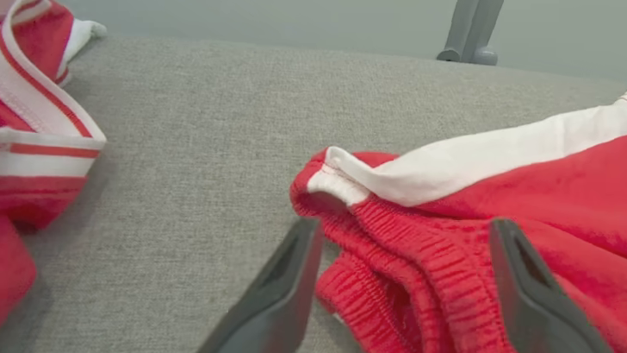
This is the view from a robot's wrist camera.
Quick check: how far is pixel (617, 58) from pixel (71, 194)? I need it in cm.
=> 79.6 cm
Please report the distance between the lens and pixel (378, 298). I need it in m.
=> 0.141 m
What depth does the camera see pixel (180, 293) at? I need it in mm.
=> 161 mm
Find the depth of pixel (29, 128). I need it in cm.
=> 18.7 cm
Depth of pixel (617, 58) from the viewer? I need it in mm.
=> 645 mm
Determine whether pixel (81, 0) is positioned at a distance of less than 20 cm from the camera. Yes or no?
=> No
